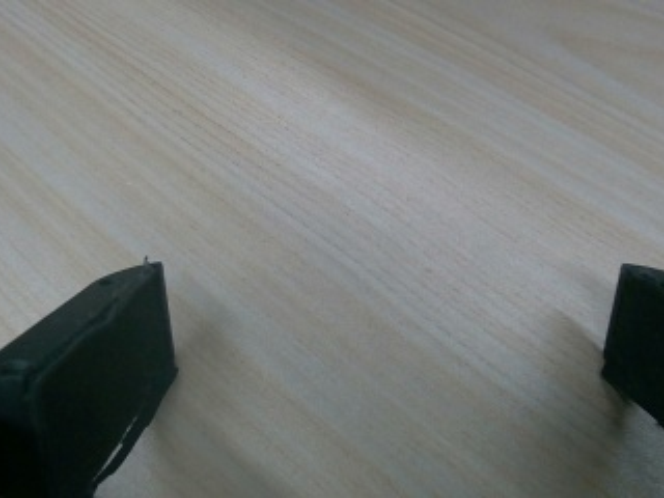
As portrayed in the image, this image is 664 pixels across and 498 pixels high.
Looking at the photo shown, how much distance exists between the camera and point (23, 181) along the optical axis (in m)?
0.12

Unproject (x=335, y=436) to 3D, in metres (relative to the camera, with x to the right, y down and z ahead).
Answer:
(0.001, 0.038, 0.091)

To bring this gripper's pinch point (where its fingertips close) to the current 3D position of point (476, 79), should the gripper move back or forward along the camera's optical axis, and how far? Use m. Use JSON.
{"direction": "forward", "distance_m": 0.021}

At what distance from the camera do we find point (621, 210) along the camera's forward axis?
0.11 m

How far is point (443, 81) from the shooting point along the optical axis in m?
0.13

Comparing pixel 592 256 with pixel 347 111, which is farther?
pixel 347 111

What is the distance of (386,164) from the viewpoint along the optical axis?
12.0 centimetres

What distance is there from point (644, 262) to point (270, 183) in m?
0.09

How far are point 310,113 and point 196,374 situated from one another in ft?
0.25

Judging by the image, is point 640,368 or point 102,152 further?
point 102,152

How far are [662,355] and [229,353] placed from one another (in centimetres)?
8.1

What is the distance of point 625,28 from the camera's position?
5.56 inches

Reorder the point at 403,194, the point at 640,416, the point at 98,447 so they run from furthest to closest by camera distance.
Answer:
1. the point at 403,194
2. the point at 640,416
3. the point at 98,447

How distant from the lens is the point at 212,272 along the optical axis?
10.8cm

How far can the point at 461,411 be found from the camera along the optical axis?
9.2 cm

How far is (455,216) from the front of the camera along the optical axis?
0.11m

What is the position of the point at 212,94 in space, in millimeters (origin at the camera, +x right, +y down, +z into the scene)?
(-35, -46, 134)

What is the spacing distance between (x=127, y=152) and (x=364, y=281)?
0.244 ft

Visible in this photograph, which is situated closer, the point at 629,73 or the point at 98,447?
the point at 98,447

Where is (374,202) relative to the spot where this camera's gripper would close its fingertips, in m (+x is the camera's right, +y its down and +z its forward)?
(-0.002, -0.018, 0.003)

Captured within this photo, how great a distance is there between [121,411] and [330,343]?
44mm

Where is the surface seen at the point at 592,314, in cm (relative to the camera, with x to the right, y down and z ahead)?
(5.9, 1.5, 10.0)

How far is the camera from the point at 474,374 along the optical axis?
0.10 m

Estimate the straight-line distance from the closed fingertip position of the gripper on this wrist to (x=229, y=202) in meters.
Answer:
0.04

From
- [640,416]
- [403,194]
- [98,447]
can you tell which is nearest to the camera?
[98,447]

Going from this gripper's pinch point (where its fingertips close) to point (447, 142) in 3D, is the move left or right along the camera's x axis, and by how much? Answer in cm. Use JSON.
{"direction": "right", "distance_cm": 1.9}

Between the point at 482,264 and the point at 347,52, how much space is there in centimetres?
7.9
